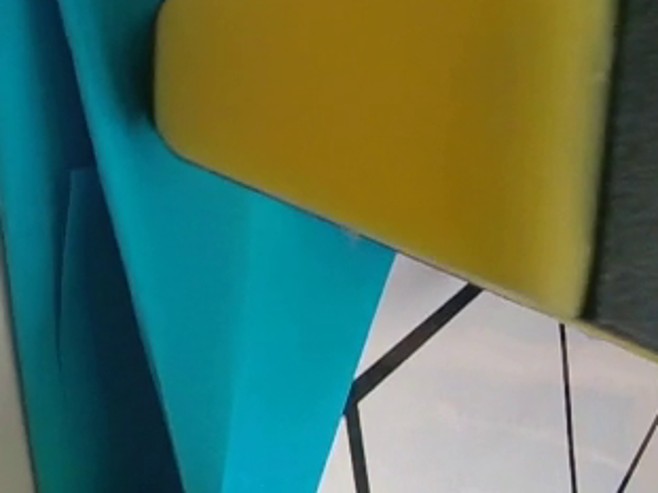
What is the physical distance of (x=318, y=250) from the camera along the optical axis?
12.0 cm

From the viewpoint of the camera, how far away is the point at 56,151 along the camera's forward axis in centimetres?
8.0

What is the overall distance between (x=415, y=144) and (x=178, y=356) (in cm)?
4.1

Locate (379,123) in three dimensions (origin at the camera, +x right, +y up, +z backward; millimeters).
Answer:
(4, 9, -65)

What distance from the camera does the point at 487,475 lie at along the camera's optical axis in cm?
18.1

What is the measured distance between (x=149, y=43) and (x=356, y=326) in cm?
5.8

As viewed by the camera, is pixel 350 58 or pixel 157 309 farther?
pixel 157 309

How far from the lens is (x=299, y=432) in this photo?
0.117m

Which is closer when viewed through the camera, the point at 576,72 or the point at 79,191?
the point at 576,72

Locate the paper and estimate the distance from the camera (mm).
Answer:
(172, 231), 91 mm

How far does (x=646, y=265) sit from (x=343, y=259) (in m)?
0.066

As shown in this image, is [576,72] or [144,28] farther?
[144,28]

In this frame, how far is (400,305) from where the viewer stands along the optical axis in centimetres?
14.6

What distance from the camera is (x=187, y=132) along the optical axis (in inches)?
2.88

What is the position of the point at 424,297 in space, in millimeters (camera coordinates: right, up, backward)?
(17, -9, -154)

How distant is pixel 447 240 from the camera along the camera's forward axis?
6.4 centimetres

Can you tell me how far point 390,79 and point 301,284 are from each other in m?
0.056

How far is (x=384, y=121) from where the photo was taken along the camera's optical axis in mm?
65
